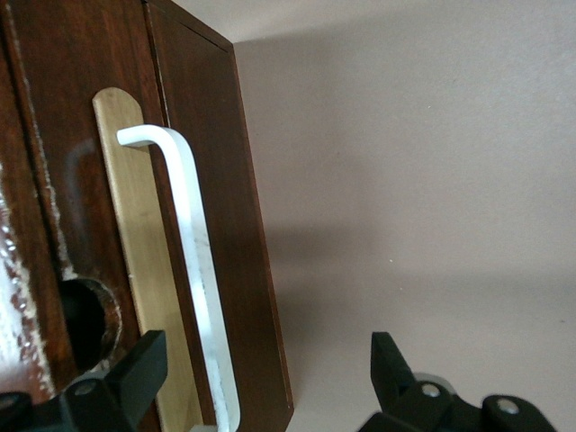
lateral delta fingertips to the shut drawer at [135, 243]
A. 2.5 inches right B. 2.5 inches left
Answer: B.
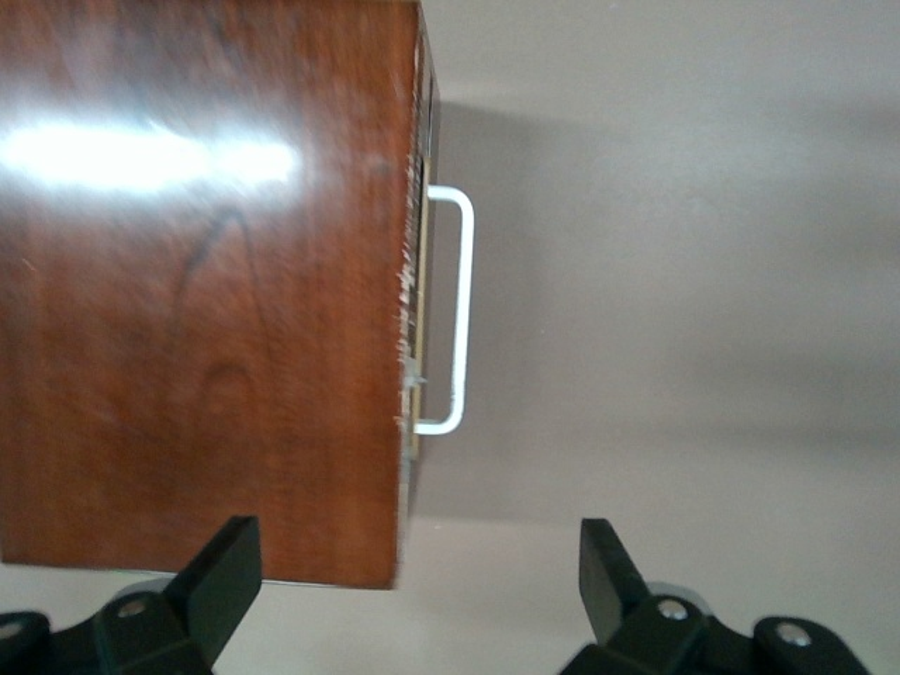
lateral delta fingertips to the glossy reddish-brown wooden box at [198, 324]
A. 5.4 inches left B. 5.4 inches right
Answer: A.
